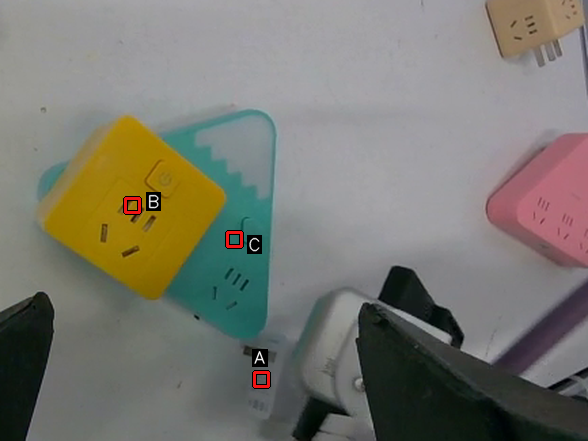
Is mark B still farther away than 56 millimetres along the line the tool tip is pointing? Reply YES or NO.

YES

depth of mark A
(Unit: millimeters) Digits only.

342

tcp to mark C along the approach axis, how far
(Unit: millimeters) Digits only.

117

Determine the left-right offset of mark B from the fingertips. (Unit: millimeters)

33 to the left

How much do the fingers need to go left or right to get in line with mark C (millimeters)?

10 to the right

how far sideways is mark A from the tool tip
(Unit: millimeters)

28 to the right

